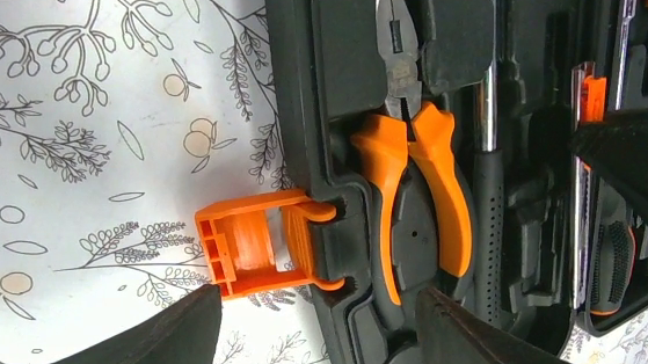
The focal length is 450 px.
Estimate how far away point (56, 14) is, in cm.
12.5
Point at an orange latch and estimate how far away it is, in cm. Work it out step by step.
Position in the image: (233, 226)
Endpoints: (263, 195), (274, 289)
Apparent size = √((274 − 263)² + (289 − 195)²) = 95 px
Real size ≈ 3.6 cm
Distance = focal length × real size / apparent size = 450 × 3.6 / 95 = 17.1 cm
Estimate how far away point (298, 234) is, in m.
0.167
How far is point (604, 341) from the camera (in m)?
0.355
